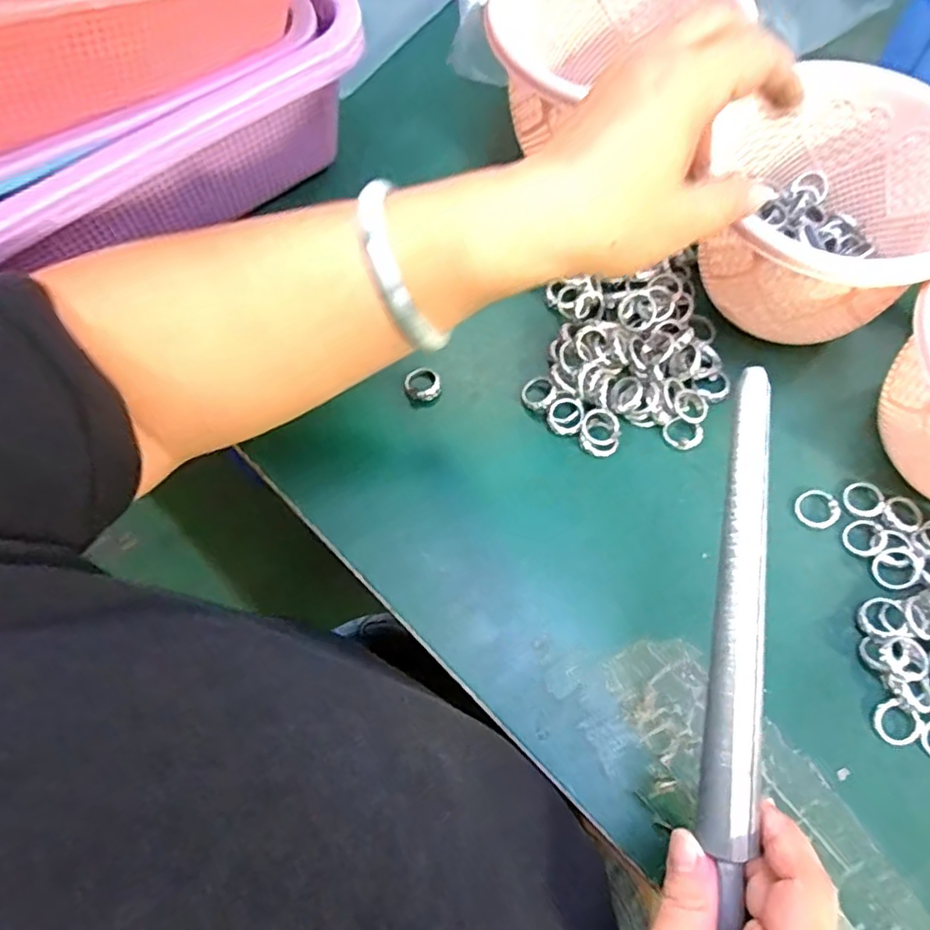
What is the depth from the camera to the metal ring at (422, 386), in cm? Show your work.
Edge pixels: (403, 386), (441, 386)
True size across the line of sight ≈ 2.2 cm
Apparent size = 441 - 403 = 38 px
Focal length ≈ 620 px
Depth = focal length * true size / apparent size = 620 * 2.2 / 38 = 35.9 cm
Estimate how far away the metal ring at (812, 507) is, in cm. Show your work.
Edge pixels: (793, 510), (842, 510)
True size across the line of sight ≈ 2.7 cm
Apparent size = 842 - 793 = 49 px
Depth = focal length * true size / apparent size = 620 * 2.7 / 49 = 34.2 cm
